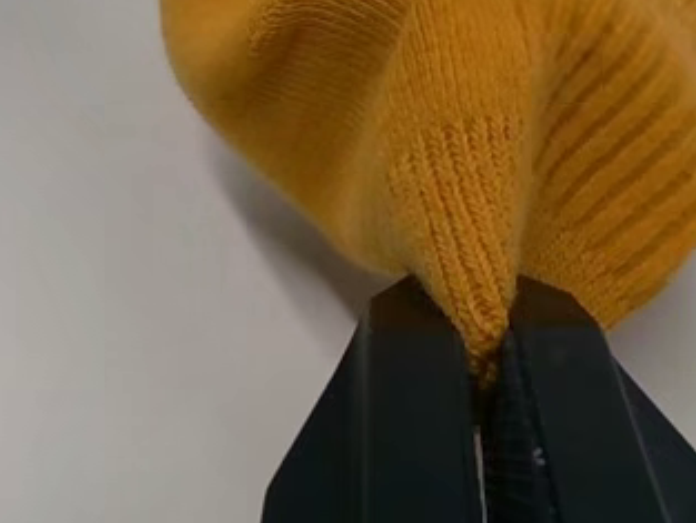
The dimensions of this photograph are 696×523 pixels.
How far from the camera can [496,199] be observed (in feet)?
0.280

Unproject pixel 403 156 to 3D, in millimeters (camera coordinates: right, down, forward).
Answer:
(6, -11, 89)

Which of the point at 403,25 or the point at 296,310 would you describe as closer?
the point at 403,25

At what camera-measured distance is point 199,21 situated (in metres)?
0.118

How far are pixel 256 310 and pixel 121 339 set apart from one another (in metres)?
0.020

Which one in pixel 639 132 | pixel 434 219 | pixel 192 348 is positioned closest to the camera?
pixel 434 219

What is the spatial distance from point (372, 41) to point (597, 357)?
1.87 inches

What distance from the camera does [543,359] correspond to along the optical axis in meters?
0.073

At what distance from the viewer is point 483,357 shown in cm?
7.9

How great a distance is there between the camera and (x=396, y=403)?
6.9cm

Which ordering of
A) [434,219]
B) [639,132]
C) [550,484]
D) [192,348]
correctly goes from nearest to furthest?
[550,484] → [434,219] → [639,132] → [192,348]

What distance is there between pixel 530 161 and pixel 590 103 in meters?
0.014

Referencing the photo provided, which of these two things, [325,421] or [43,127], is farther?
[43,127]

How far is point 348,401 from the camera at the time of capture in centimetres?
7.3

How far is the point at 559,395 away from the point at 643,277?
1.86 inches

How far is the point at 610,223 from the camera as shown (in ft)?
0.352

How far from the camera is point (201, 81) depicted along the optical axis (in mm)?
119

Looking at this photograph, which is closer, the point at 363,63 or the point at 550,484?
the point at 550,484

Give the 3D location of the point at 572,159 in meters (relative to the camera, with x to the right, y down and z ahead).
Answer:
(0.027, -0.012, 0.104)

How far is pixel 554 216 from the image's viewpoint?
10.5 centimetres

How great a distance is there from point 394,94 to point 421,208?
1.6 cm

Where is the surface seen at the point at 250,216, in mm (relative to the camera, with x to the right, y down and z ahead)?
(-15, -7, 141)

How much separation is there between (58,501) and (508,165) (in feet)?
0.238
